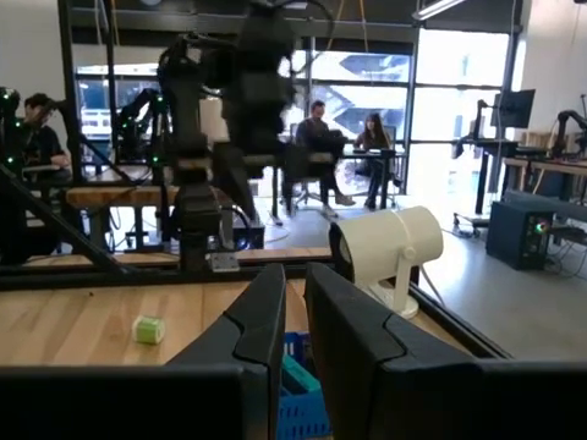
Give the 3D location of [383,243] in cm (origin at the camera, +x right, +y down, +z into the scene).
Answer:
(13.0, 3.5, 59.6)

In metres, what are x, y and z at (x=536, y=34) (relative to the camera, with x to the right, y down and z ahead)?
(2.484, -1.904, 4.219)

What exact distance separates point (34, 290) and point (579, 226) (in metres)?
3.67

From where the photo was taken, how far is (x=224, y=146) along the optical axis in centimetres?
42.0

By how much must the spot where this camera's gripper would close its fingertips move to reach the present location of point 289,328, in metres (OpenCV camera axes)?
(-0.010, 0.138, 0.467)

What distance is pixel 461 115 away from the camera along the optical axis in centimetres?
463.2

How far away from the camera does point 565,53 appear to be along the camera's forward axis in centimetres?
400.1

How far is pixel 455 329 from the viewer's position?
0.58 metres

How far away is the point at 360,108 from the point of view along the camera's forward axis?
449.5 cm

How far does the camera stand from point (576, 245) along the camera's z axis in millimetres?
3292

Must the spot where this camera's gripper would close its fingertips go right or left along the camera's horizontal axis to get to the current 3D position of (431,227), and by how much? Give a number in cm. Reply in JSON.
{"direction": "right", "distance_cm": 20.5}

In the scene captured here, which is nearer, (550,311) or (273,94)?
(273,94)

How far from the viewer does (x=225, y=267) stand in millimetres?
742

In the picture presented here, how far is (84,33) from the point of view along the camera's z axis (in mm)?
3338

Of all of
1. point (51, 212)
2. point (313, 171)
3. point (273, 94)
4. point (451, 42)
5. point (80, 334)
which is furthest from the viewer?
point (451, 42)

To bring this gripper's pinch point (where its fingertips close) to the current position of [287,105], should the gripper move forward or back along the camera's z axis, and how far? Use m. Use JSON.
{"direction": "forward", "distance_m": 0.298}

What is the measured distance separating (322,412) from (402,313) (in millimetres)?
285

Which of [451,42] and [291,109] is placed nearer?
[291,109]

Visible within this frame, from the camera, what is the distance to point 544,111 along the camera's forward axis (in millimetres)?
4022

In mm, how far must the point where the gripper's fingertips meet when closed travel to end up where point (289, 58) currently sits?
373

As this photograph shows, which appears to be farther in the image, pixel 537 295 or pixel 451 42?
pixel 451 42

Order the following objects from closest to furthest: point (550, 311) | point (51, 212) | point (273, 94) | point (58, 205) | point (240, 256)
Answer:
point (273, 94) < point (51, 212) < point (240, 256) < point (58, 205) < point (550, 311)

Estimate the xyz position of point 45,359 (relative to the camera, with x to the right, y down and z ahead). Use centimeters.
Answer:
(-30.8, 17.4, 47.1)

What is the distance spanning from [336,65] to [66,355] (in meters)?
4.36

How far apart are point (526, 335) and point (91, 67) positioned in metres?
3.82

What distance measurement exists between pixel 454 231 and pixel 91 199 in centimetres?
342.2

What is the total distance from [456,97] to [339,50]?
1.43m
